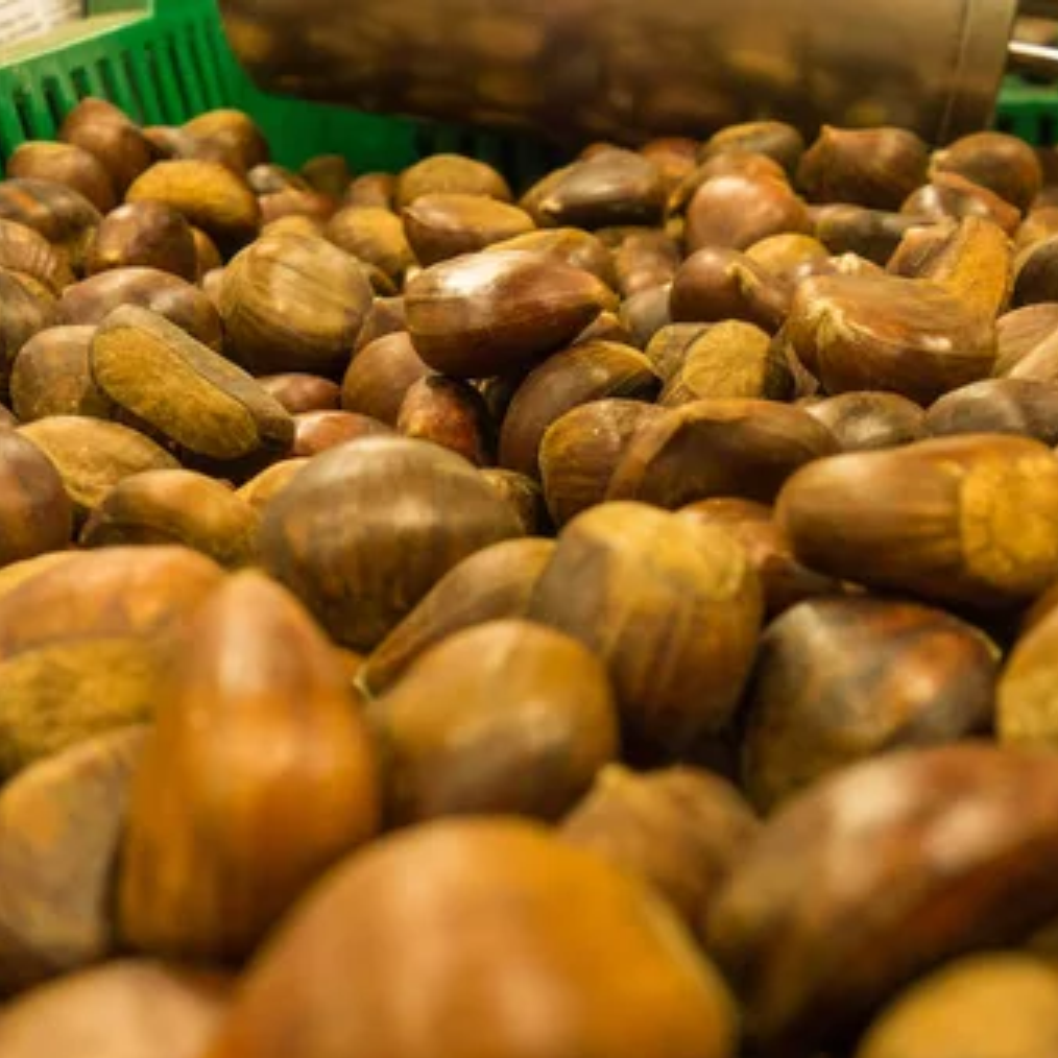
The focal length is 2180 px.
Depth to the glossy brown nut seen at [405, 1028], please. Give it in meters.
0.144 m
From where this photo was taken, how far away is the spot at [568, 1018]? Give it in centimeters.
14.6 cm
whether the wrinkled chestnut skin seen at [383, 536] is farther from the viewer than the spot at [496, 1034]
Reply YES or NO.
YES
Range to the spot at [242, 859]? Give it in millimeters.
164 mm
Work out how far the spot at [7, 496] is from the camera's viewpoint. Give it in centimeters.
23.7 cm
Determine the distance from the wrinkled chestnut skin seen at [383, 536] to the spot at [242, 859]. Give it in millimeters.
62 mm
